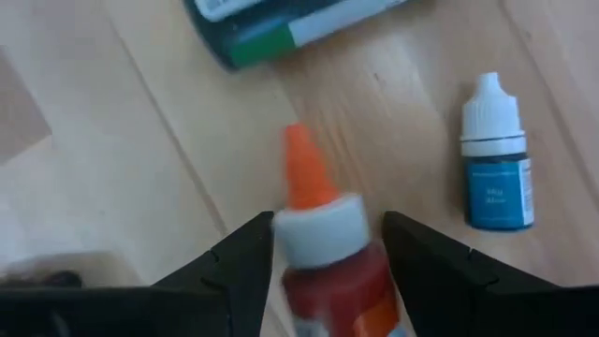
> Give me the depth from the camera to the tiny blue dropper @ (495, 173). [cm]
8.9 cm, roughly.
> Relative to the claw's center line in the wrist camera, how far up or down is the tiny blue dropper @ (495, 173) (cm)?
Move 2.4 cm up.
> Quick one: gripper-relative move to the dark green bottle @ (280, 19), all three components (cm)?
1.6 cm left, 6.5 cm up and 0.4 cm back in the hand's frame.
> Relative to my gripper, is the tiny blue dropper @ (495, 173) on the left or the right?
Right, that's it.
